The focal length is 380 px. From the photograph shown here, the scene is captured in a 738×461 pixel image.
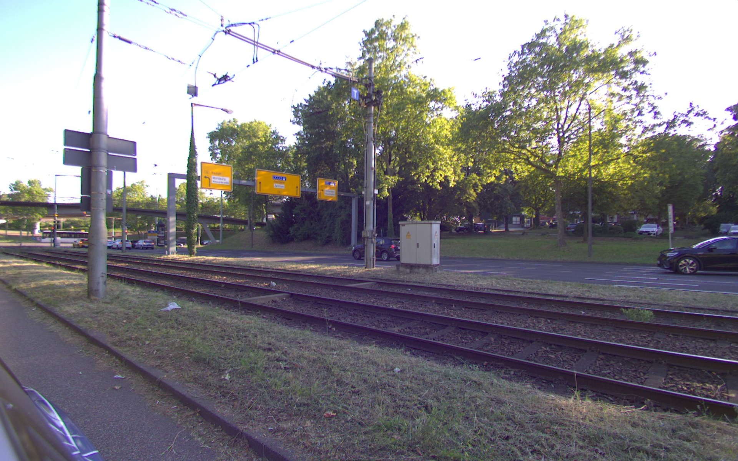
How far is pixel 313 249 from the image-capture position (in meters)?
45.2

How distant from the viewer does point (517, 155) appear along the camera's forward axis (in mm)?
31371

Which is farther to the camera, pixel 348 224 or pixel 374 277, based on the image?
pixel 348 224

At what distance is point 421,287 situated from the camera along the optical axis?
35.4ft

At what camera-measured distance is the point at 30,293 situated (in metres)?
9.04

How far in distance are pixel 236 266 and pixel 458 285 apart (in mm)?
12192

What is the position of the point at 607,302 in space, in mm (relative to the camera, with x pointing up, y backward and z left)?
(-1556, -8405, -5361)

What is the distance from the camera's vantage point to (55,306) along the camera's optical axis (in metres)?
7.61

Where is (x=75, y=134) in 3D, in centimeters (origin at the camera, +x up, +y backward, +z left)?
(197, -821, 615)

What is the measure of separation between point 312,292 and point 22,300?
6693mm

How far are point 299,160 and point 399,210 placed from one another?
14689 mm

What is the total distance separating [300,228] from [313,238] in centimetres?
313

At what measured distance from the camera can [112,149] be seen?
8.73 m

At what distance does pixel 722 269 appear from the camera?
15243 millimetres

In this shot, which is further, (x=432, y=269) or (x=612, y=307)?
(x=432, y=269)

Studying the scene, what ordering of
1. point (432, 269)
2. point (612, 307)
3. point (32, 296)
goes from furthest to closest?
point (432, 269) → point (32, 296) → point (612, 307)

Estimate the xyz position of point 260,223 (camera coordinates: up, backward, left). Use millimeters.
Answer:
(1022, -73449, 19806)

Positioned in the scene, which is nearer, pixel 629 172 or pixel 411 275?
pixel 411 275

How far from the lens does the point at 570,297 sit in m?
8.97

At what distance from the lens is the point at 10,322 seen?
262 inches

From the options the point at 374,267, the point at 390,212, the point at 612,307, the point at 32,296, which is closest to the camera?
the point at 612,307

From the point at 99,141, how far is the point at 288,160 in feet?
160

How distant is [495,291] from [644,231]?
4289 centimetres
